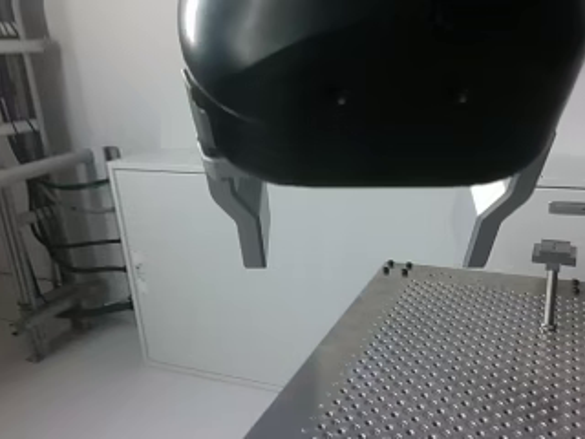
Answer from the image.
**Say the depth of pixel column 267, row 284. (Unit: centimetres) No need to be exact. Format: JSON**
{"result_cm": 161}

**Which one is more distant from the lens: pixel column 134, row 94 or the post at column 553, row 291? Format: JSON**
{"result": "pixel column 134, row 94"}

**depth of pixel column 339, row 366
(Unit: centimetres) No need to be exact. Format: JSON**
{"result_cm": 61}

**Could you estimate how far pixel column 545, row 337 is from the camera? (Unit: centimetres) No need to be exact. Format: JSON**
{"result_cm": 64}

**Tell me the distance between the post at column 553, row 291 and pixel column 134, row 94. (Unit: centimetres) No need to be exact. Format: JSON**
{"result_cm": 159}

